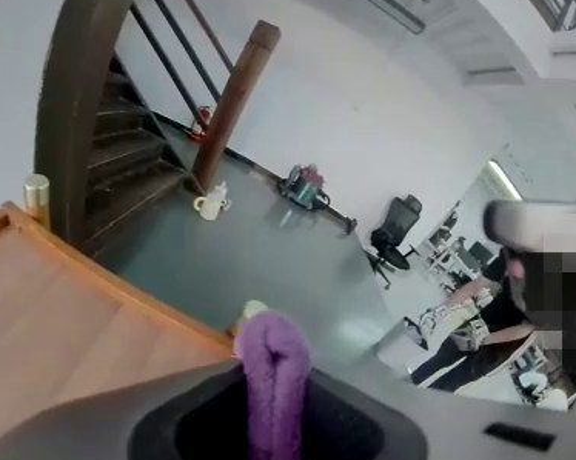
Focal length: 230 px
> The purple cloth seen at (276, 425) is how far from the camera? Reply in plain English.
That's 7 cm.
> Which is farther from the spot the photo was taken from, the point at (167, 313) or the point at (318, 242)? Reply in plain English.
That's the point at (318, 242).
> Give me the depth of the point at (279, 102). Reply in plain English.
Approximately 249 cm.
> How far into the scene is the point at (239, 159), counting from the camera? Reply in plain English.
Roughly 276 cm from the viewpoint.
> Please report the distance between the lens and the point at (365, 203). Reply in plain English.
Looks like 303 cm.
